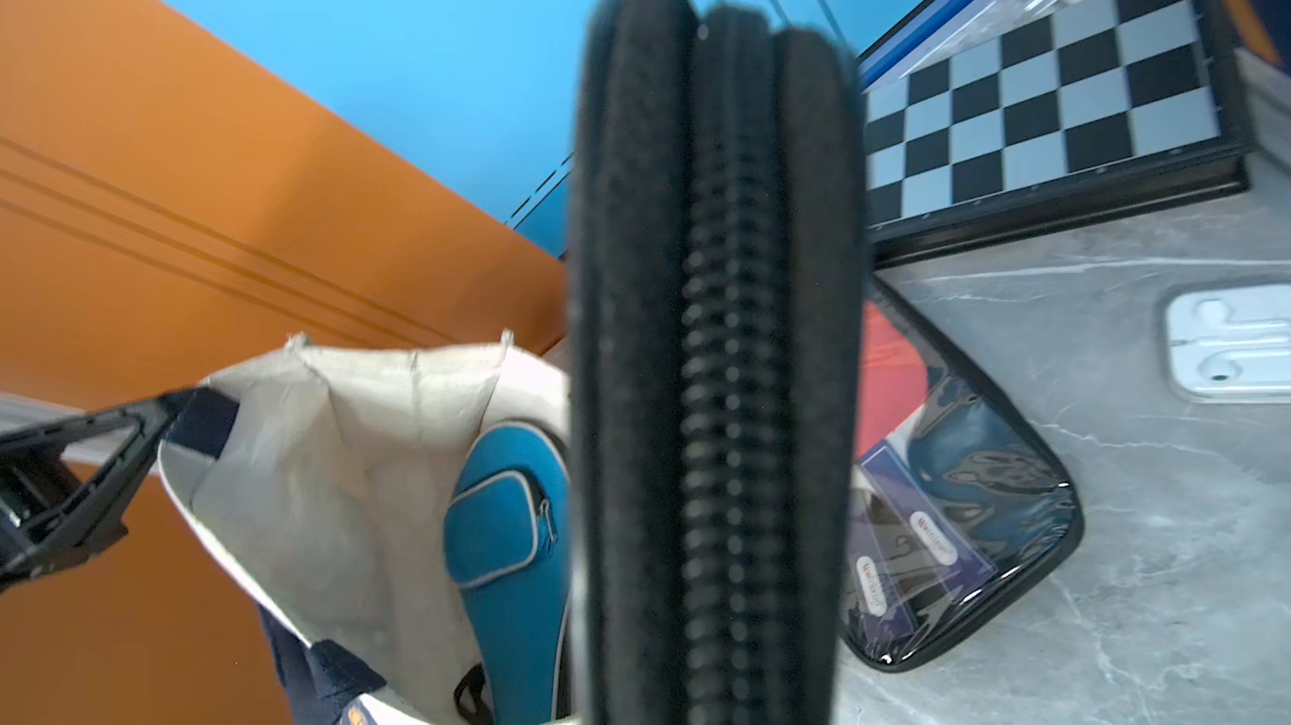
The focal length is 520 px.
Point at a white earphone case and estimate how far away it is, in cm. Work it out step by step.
Location: (1248, 341)
Endpoints: (1240, 287), (1252, 402)
Size in pixels = sqrt((1252 - 1240)**2 + (402 - 287)**2) = 116 px
Actual size ~ 5.9 cm
Distance from the camera = focal length * actual size / size in pixels = 520 * 5.9 / 116 = 26.4 cm
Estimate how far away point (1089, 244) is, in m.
0.354
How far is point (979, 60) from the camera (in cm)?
41.7
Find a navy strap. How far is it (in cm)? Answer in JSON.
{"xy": [205, 424], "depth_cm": 32.1}
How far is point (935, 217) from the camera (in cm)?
39.4
